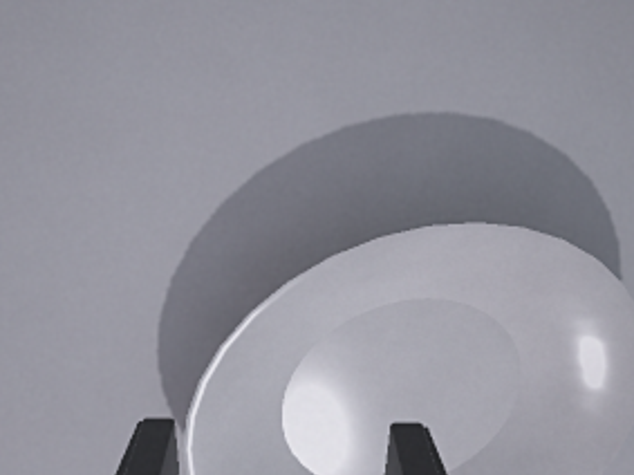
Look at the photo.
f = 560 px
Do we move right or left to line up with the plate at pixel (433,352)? Right.
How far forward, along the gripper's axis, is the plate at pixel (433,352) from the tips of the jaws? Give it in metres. Roughly 0.087 m.
